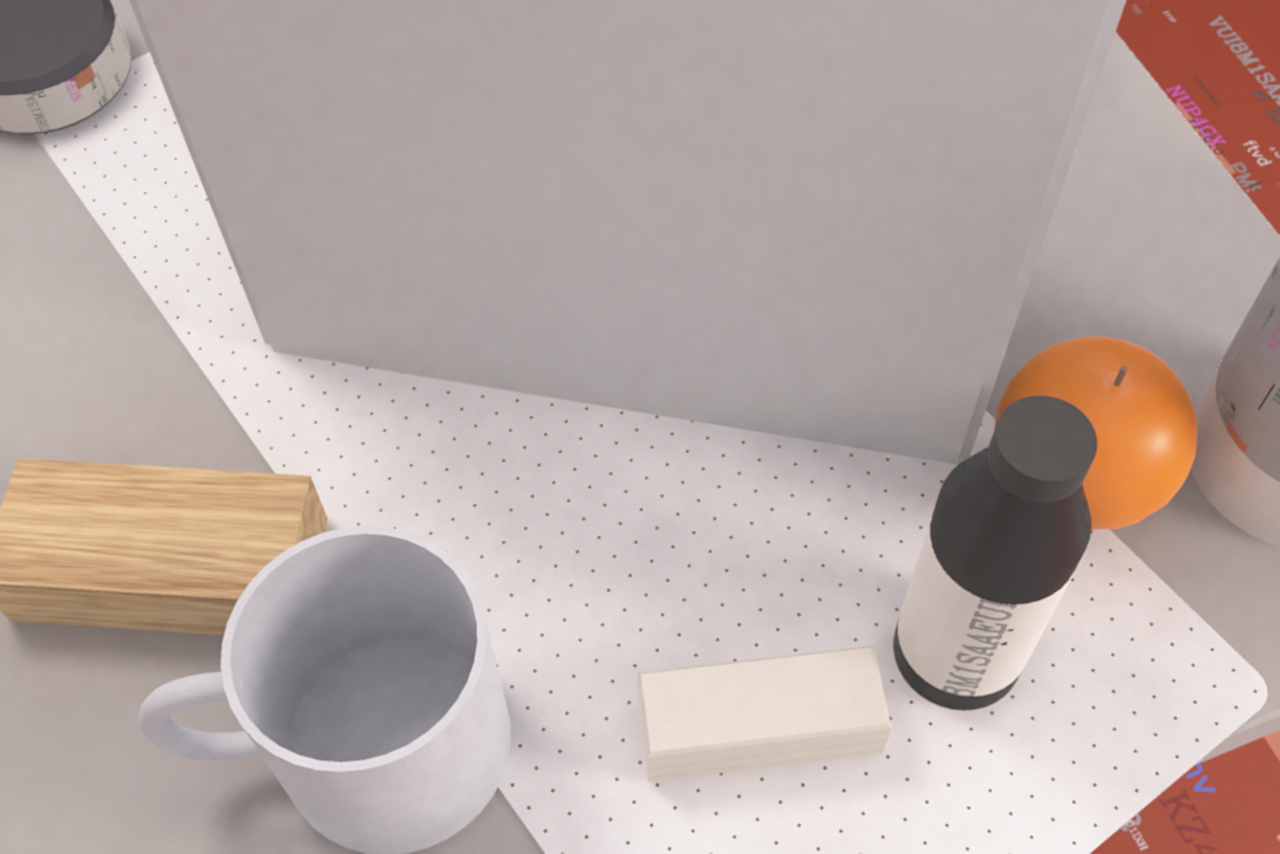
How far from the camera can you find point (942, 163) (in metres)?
0.472

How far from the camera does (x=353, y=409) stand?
2.091 feet

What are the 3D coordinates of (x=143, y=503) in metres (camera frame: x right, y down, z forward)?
(-0.192, 0.030, 0.574)

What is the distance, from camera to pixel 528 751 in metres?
0.555

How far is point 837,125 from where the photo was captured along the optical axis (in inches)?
18.40

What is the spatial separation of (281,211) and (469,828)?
0.242 metres

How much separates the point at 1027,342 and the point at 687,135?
23.5cm

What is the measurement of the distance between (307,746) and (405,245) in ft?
0.631

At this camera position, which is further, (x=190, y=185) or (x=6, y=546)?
(x=190, y=185)

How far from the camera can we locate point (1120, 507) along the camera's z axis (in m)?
0.559

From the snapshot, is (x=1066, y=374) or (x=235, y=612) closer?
(x=235, y=612)

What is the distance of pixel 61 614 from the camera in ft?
1.893

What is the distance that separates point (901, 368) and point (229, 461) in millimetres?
282

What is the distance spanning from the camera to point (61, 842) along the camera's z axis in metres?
0.541

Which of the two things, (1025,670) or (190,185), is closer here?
(1025,670)

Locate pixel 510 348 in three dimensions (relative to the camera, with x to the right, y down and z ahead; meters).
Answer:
(-0.054, -0.032, 0.613)

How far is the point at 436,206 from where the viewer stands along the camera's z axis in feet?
1.782
